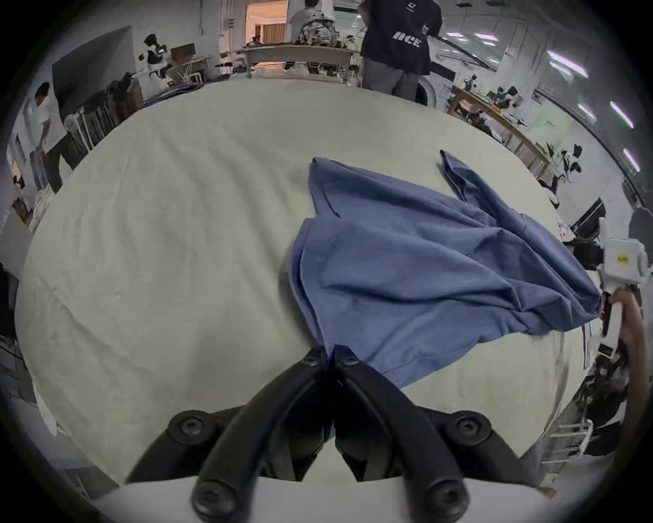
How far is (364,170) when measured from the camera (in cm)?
21.8

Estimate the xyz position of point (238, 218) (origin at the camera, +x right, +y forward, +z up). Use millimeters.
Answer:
(-83, 169, 41)

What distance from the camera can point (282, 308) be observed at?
0.458 ft

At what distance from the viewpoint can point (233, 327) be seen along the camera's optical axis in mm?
127

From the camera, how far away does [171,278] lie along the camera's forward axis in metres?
0.131

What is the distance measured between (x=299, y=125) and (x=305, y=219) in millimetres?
223

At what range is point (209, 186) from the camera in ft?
0.596

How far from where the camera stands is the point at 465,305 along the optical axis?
15.4cm

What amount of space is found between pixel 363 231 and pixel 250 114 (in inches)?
13.55

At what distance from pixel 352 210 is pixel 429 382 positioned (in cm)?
17.9

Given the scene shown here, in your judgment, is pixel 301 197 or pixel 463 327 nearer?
pixel 463 327

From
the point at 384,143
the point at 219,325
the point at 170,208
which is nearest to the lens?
the point at 219,325

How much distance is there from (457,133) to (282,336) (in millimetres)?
748

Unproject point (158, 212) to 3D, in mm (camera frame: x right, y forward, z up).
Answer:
(-185, 157, 55)

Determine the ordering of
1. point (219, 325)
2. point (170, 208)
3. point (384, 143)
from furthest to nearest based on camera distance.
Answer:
point (384, 143)
point (170, 208)
point (219, 325)

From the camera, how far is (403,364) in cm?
12.4

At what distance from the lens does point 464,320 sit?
0.146m

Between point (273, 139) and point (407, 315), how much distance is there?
28.3cm

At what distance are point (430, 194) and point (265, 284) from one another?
0.230m

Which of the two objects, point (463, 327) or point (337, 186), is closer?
point (463, 327)

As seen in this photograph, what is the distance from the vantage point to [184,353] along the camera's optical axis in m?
0.110

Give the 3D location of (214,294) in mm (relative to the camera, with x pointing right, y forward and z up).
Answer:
(-88, 134, -25)

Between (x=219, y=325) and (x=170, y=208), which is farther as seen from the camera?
(x=170, y=208)
